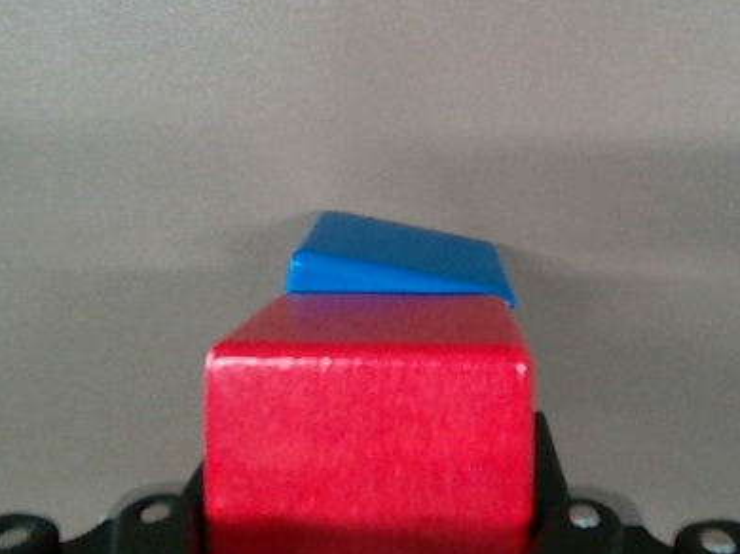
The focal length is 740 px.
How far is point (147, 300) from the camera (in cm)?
21.2
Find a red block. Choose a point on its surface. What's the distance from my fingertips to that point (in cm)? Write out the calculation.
Where the fingertips would meet: at (394, 452), depth: about 16.4 cm
Red block: at (372, 437), depth: about 11.8 cm
Ahead = object depth - fingertip depth = 11.8 - 16.4 = -4.6 cm
Right of the fingertips: about -0.1 cm
Down from the fingertips: about -1.9 cm
Straight-line distance = sqrt(ahead^2 + right^2 + down^2) = sqrt((-4.6)^2 + (-0.1)^2 + (-1.9)^2) = 5.0 cm
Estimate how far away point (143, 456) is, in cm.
21.9
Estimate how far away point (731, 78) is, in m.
0.20
